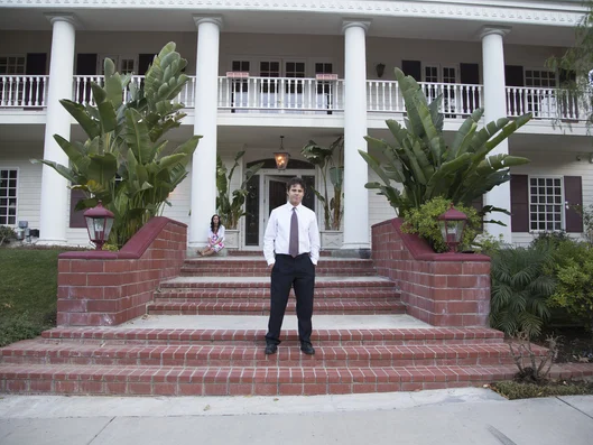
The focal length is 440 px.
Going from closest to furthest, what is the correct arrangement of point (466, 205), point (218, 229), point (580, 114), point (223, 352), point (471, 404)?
point (471, 404), point (223, 352), point (466, 205), point (218, 229), point (580, 114)

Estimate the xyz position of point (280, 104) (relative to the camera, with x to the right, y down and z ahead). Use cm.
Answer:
(-41, -307, 1162)

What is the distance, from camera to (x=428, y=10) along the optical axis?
34.6 feet

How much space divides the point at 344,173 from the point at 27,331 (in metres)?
6.97

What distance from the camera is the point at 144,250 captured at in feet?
20.2

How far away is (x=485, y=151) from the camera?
6.13m

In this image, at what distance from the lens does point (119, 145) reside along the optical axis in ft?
23.0

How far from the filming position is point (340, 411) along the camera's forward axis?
3.77m

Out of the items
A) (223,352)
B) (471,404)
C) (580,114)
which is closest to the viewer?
(471,404)

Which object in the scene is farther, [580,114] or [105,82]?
[580,114]

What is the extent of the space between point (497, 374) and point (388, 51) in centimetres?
1120

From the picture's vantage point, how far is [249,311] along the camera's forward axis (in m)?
6.27

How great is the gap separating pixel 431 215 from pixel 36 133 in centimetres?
1120

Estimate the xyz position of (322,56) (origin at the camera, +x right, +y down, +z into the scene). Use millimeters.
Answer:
(769, -4926, 13188)

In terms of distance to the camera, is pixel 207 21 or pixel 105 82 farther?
pixel 207 21

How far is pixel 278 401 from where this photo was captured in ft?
13.2

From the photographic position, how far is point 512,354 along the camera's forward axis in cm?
438

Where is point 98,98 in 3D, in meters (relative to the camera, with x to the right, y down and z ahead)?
(-2.69, -1.69, 6.10)

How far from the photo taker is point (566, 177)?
13.5 m

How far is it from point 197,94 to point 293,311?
6.29m

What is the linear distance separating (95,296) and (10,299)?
2.53 meters

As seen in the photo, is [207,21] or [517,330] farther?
[207,21]

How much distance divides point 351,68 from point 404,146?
4556 millimetres
